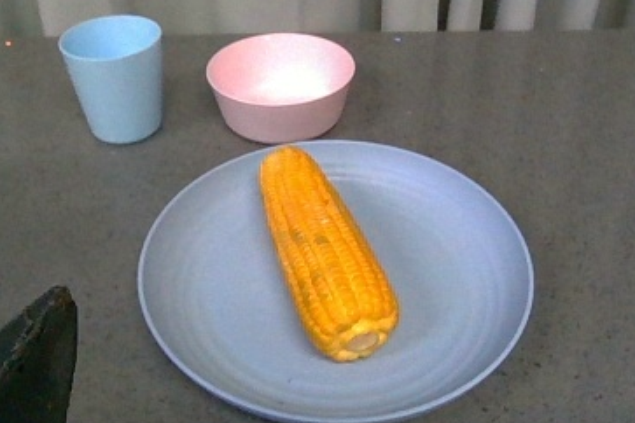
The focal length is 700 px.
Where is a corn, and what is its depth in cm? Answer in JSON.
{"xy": [324, 254], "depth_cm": 37.4}
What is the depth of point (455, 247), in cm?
43.2
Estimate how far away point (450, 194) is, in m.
0.46
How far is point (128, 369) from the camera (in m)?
0.37
